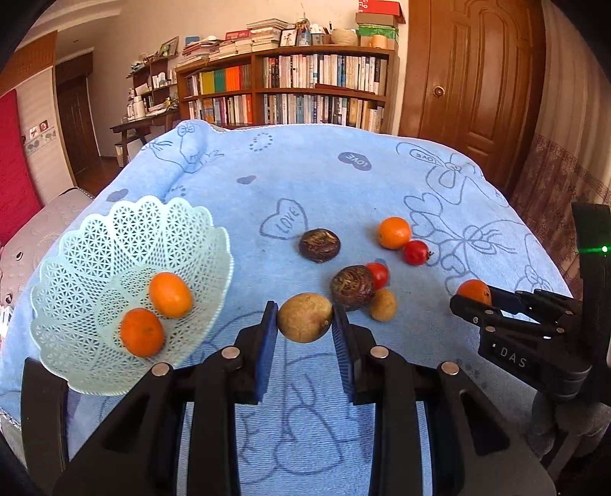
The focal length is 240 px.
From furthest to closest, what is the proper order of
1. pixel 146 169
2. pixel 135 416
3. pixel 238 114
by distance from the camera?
pixel 238 114, pixel 146 169, pixel 135 416

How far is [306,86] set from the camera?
112.1 cm

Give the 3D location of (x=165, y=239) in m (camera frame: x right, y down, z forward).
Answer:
(-0.154, -0.012, 0.232)

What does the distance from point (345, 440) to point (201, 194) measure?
346 mm

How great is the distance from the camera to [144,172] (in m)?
0.289

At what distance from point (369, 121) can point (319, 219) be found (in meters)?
1.075

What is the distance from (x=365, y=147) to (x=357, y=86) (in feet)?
2.753

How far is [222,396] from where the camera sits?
55 mm

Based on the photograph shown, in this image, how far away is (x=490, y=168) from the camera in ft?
3.287

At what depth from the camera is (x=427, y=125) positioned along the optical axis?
1093 mm

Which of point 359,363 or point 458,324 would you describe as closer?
point 359,363

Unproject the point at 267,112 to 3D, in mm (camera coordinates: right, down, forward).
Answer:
(-229, -892, 1330)

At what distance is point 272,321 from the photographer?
10.3 centimetres

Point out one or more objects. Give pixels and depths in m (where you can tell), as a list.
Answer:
- towel (325,172): 0.385 m
- bookcase (306,88): 1.117 m
- pale green lattice basket (96,229)
- tan round fruit (304,318): 0.106 m
- wooden door (474,76)

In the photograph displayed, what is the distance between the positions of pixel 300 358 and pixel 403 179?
35.0 centimetres

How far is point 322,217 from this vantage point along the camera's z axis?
0.975 feet

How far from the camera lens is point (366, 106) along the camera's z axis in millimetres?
1038
